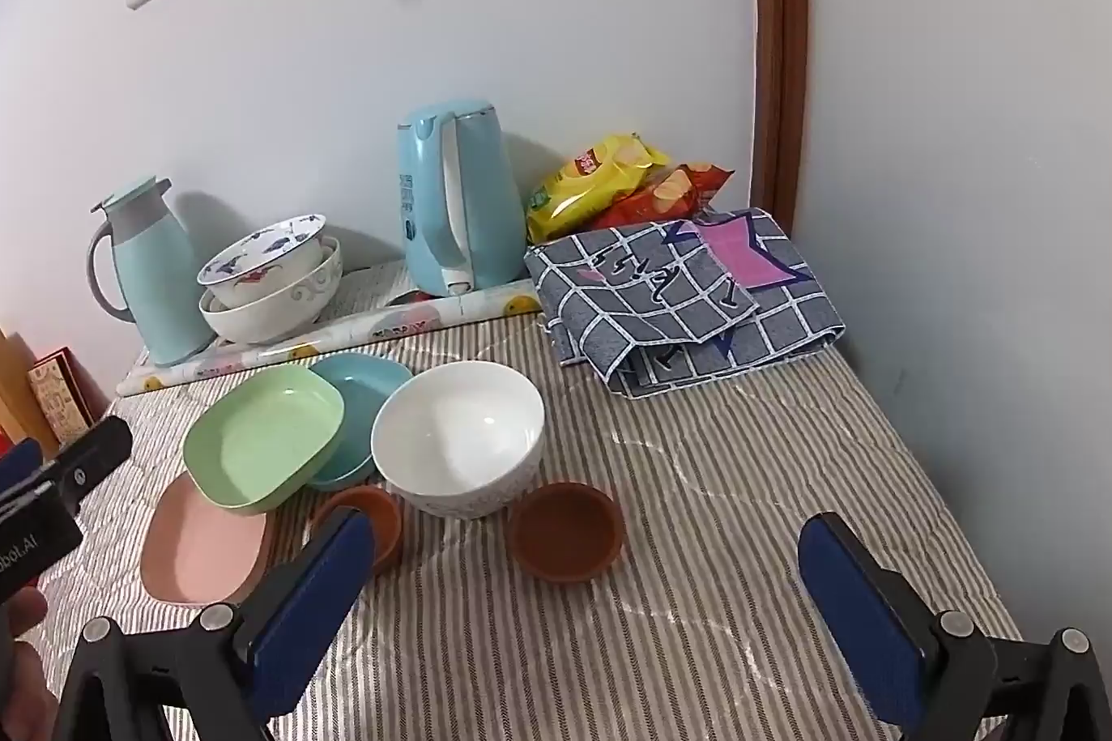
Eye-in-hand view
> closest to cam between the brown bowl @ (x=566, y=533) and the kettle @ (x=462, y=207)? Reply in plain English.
Depth-wise, of the brown bowl @ (x=566, y=533) and the kettle @ (x=462, y=207), the nearer is the brown bowl.
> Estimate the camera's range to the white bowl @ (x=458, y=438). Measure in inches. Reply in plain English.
The camera is separated from the white bowl @ (x=458, y=438) by 14.5 inches.
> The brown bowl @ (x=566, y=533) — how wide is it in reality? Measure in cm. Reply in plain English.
For the brown bowl @ (x=566, y=533), the width is 7.3 centimeters.
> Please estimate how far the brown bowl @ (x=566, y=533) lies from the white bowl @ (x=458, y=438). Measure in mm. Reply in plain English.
Between the brown bowl @ (x=566, y=533) and the white bowl @ (x=458, y=438), the distance is 115 millimeters.
